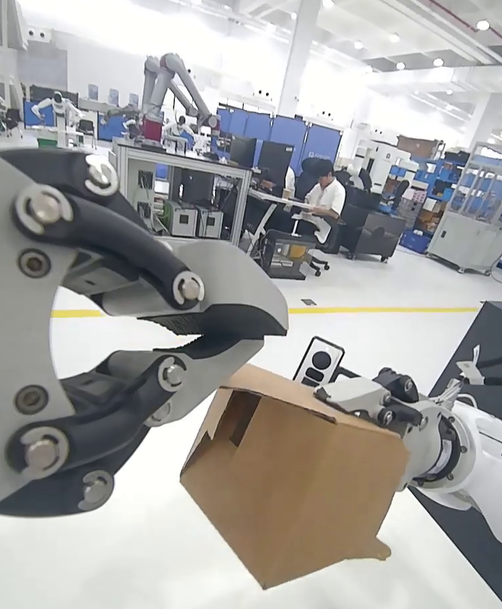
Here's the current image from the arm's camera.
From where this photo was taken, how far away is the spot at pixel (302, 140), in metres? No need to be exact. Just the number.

6.0

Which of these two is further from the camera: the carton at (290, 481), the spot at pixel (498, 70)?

spot at pixel (498, 70)

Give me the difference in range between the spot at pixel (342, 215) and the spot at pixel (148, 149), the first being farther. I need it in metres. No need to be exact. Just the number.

1.7

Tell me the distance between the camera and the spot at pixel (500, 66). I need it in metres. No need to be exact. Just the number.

6.2

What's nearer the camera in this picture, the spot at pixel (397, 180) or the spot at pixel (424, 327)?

spot at pixel (424, 327)

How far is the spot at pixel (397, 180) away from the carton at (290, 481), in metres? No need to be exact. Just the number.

5.3

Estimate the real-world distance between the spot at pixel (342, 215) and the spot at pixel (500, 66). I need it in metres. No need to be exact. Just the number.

5.4

